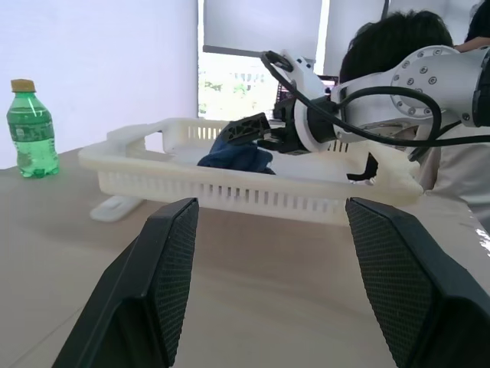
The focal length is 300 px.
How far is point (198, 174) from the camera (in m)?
0.298
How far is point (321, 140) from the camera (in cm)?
30.3
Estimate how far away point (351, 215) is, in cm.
9.9
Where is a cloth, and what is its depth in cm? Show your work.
Location: (246, 157)
Opposite edges: (211, 150), (271, 157)
Size in pixels = sqrt((271 - 211)^2 + (157 - 150)^2) = 60 px
Actual size ≈ 7.4 cm
Depth = focal length * actual size / size in pixels = 300 * 7.4 / 60 = 37.0 cm
